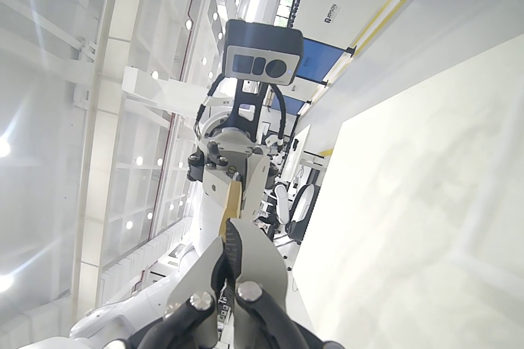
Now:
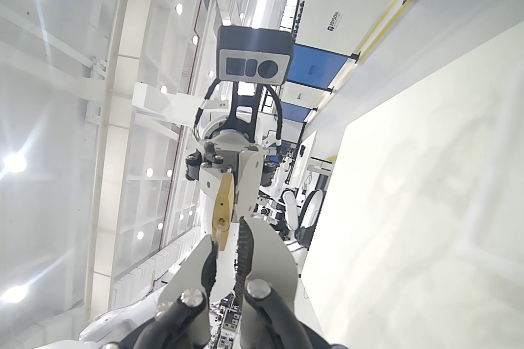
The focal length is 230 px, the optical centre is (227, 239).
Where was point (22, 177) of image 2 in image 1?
[7, 163]
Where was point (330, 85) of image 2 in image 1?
[325, 78]
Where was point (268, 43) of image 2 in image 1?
[278, 42]
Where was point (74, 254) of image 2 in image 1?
[61, 243]
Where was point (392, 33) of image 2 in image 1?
[388, 28]
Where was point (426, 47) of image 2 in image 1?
[421, 45]
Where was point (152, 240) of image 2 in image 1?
[142, 230]
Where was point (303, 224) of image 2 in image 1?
[294, 218]
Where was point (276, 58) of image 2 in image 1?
[285, 58]
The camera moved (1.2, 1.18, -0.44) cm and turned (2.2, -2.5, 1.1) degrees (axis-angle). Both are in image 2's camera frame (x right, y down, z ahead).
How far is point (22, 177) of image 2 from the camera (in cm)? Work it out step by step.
Same point in image 1: (7, 163)
Lens distortion: too large to triangulate
Depth ≈ 261.5 cm
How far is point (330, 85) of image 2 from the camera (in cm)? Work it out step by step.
Same point in image 1: (325, 78)
Lens distortion: too large to triangulate
Depth ≈ 427.6 cm
